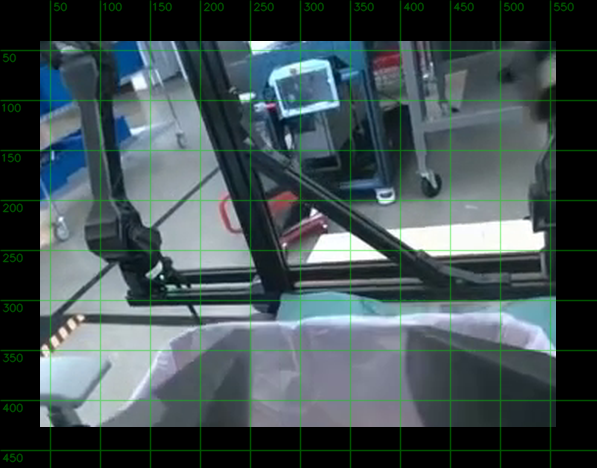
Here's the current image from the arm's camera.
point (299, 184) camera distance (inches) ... 23.4
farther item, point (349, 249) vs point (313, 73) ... point (313, 73)
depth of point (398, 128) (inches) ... 125.9
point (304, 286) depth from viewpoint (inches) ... 27.3
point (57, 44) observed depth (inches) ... 26.3
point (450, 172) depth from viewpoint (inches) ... 109.6
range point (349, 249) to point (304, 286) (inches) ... 4.4
